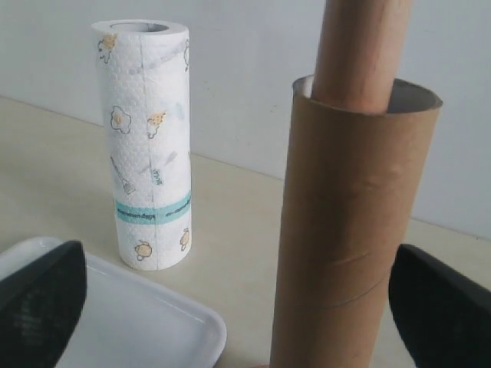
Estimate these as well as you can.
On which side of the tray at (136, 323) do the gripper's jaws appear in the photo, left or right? right
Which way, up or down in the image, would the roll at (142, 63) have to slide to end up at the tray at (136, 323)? down
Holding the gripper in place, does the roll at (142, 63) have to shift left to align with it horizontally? no
